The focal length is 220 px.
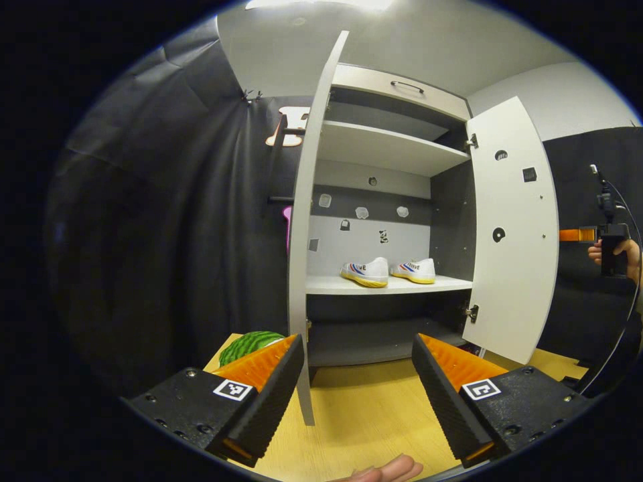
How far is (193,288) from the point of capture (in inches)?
27.76

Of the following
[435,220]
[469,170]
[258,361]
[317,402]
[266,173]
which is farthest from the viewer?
[266,173]

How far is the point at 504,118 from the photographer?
1.012ft

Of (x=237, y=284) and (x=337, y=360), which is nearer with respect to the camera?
(x=337, y=360)

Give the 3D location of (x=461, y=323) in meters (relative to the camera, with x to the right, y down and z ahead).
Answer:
(0.423, 0.295, 0.516)

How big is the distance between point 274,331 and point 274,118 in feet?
3.846

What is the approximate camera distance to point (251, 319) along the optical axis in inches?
35.09

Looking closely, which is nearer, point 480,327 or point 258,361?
point 258,361

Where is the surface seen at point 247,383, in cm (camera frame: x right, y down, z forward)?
(-4.1, 7.8, 8.0)

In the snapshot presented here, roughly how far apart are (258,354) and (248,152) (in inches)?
40.07

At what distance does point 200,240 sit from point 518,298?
3.334ft

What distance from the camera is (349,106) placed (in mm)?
557

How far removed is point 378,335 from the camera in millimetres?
612

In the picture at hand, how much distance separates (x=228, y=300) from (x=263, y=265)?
246 mm

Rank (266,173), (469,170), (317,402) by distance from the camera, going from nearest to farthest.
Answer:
1. (317,402)
2. (469,170)
3. (266,173)

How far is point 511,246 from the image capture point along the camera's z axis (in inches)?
13.75

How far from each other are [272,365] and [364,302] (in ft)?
2.339

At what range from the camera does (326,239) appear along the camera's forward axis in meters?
0.714

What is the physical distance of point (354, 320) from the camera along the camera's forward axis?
0.755m

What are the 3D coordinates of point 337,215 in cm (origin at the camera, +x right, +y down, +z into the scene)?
(5.2, -9.9, 71.6)

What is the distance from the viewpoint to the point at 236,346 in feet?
1.610

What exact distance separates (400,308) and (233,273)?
720 mm

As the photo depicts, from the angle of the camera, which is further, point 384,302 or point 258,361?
point 384,302
